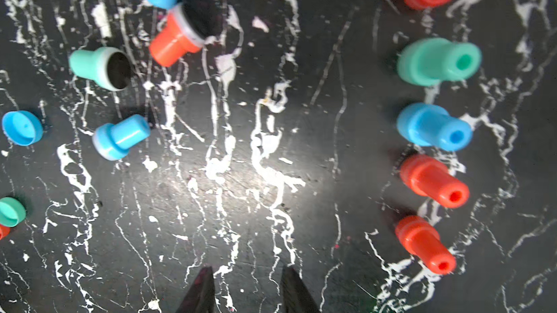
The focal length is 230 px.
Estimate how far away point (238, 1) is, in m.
0.149
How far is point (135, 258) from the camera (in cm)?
22.5
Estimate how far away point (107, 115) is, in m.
0.181
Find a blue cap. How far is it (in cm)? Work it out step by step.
Position in the image: (22, 125)
Opposite edges: (22, 110), (22, 145)
Size in the image = 145 - 110 = 35 px
Physical size: about 3.0 cm
Depth = focal length * physical size / size in the image = 230 * 3.0 / 35 = 19.7 cm
